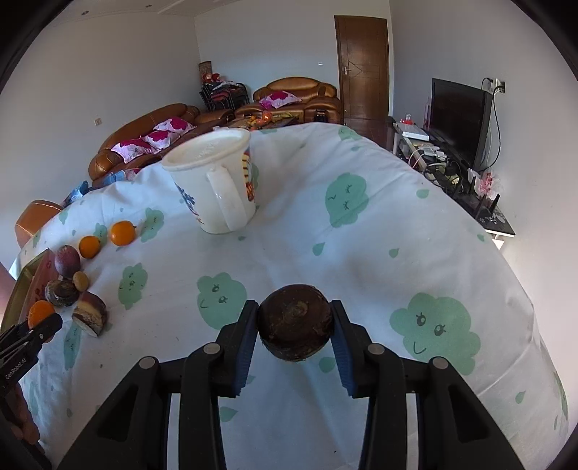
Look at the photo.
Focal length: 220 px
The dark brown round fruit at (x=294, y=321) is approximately 4.0 cm in width.
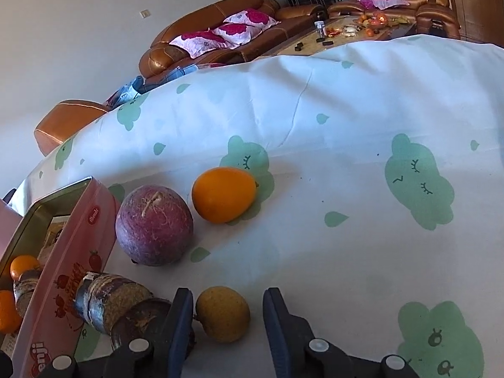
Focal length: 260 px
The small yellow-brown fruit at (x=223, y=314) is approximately 2.4 cm in width.
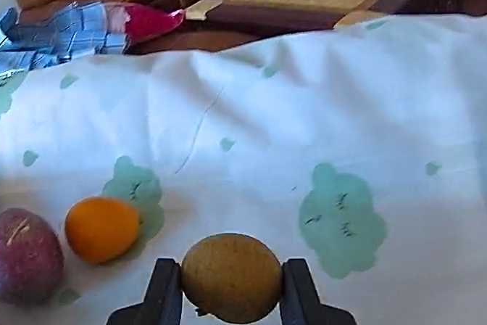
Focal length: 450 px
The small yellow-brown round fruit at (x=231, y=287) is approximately 2.7 cm in width.
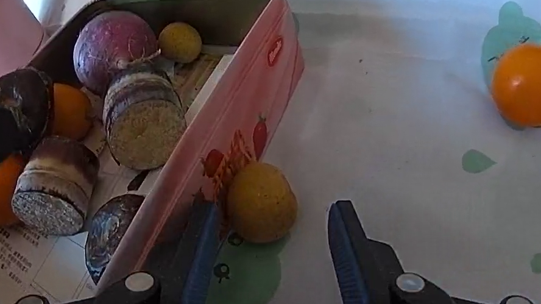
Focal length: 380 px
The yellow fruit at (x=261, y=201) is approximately 2.6 cm in width.
